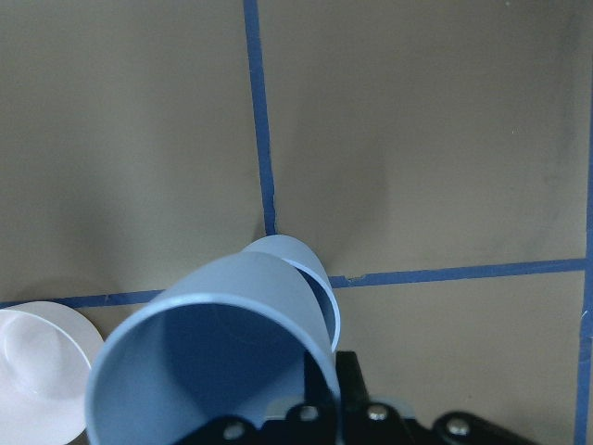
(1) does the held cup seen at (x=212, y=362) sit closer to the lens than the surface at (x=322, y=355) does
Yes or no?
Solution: No
